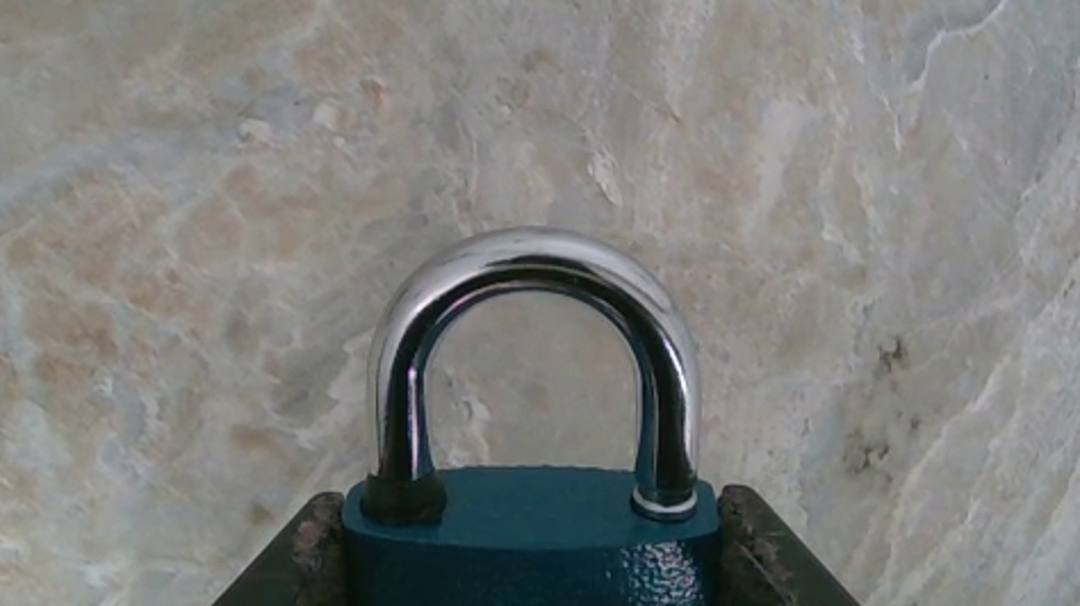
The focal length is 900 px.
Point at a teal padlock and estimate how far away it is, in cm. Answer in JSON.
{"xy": [534, 600], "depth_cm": 8.2}
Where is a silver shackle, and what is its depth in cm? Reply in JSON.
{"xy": [529, 258], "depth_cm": 8.3}
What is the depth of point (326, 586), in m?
0.080
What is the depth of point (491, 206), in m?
0.219
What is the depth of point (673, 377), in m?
0.085
